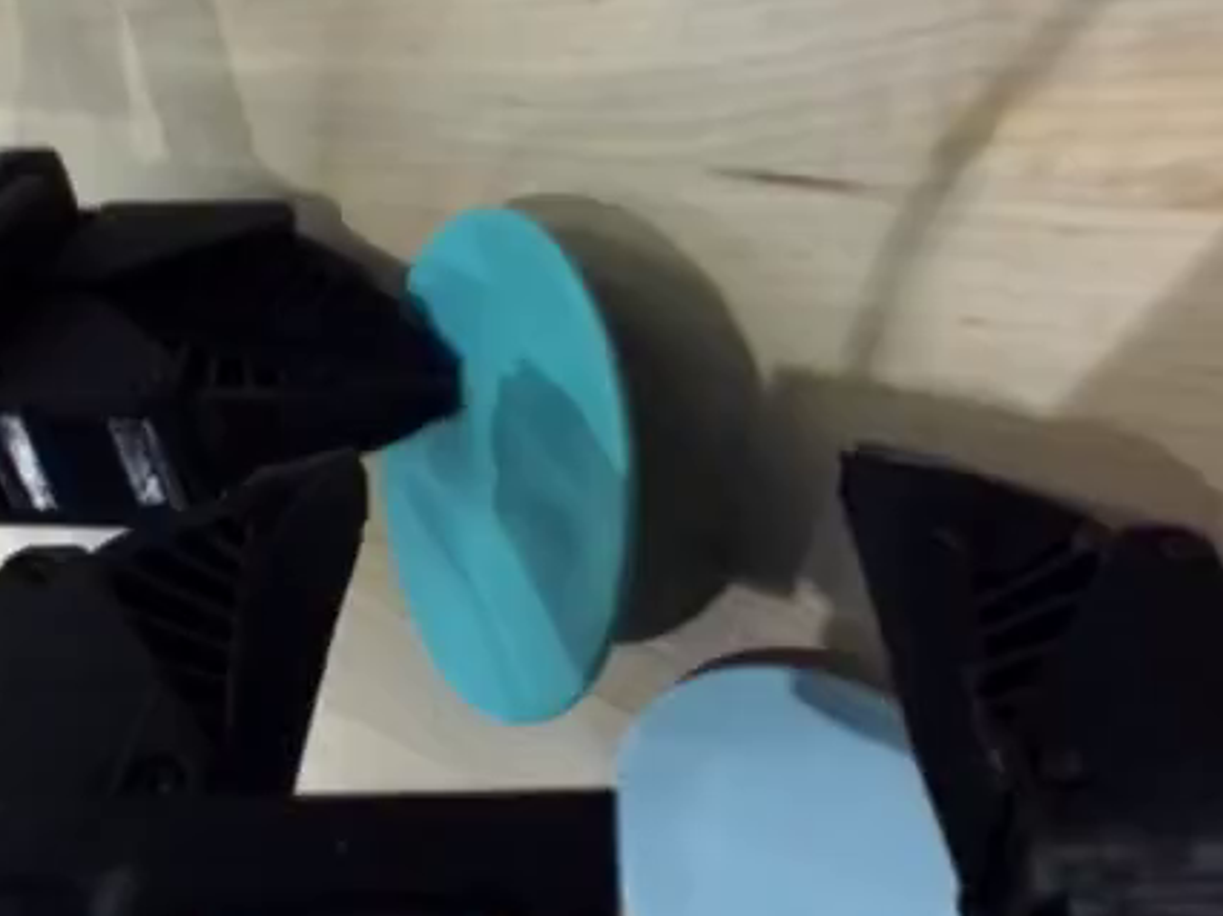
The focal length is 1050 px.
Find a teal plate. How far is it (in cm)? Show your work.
Pixel: (509, 478)
Opposite edges: (508, 211), (508, 722)
Apparent size = 722 − 211 = 511 px
True size ≈ 11.3 cm
Distance = focal length × true size / apparent size = 1050 × 11.3 / 511 = 23.2 cm
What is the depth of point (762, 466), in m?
0.225
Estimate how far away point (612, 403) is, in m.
0.195
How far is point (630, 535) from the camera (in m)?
0.200
